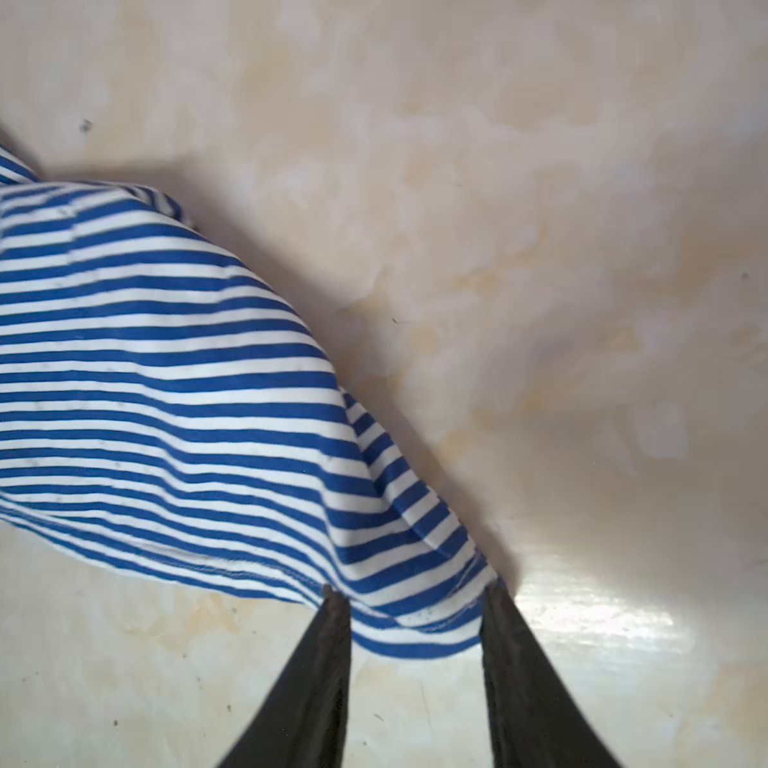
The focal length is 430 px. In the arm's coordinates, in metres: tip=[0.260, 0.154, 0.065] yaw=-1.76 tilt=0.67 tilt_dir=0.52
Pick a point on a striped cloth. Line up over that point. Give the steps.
Striped cloth: at (96, 393)
Going straight down, the gripper lands at: (484, 535)
Gap right in the picture ≈ -0.161 m
Gap up in the picture ≈ 0.043 m
Picture right, in the arm's axes = (cos(yaw), sin(yaw)) = (cos(-1.76), sin(-1.76)) = (-0.188, -0.982)
Picture up, in the arm's axes = (-sin(yaw), cos(yaw)) = (0.982, -0.188)
Move = gap right × picture right + gap up × picture up = -0.161 × (-0.188, -0.982) + 0.043 × (0.982, -0.188) = (0.072, 0.150) m
Goal = tip + move = (0.260, 0.154) + (0.072, 0.150) = (0.332, 0.304) m
Distance to move = √(0.072² + 0.150²) = 0.166 m
Lined up already (within 0.02 m)? 0.166 ≥ 0.02, so no
